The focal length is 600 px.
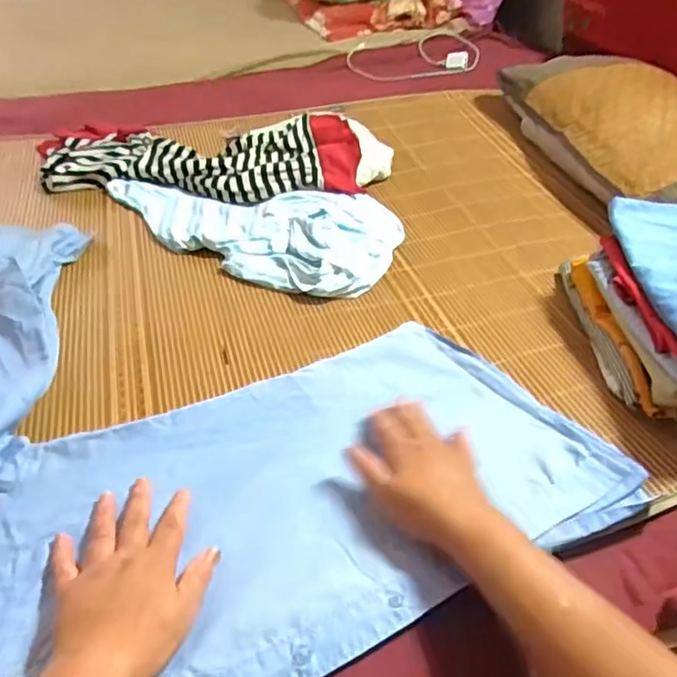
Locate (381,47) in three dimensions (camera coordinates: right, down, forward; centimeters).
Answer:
(10.5, -71.3, 146.1)

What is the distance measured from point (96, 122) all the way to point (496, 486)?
0.930 meters

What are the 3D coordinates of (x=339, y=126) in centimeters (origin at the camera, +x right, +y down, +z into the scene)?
(0.2, -35.5, 100.1)

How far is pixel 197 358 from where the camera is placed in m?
0.657

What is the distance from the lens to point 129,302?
2.377 ft

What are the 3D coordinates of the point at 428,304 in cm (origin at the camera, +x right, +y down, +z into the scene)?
(11.4, -4.4, 76.1)

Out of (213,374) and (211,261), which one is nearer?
(213,374)

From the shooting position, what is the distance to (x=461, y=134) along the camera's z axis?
115.1 centimetres

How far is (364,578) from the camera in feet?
1.518

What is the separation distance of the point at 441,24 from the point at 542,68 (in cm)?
54.9

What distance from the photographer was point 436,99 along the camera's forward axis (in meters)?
1.205

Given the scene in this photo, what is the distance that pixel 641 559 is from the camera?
48.9 cm

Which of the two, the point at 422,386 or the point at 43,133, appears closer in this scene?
the point at 422,386

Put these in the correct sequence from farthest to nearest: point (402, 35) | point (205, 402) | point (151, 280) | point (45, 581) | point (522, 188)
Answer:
point (402, 35) → point (522, 188) → point (151, 280) → point (205, 402) → point (45, 581)

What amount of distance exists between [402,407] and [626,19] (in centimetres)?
110.1

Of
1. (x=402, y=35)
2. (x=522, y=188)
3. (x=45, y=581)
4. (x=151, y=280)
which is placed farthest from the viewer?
(x=402, y=35)

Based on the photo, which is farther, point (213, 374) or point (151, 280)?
point (151, 280)

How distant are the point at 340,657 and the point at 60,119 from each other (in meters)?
1.026

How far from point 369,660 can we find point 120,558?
0.198 meters

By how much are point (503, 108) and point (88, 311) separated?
0.868 metres

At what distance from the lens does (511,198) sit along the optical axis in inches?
37.73

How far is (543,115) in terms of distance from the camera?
1045mm

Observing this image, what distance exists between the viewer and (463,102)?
1203 millimetres
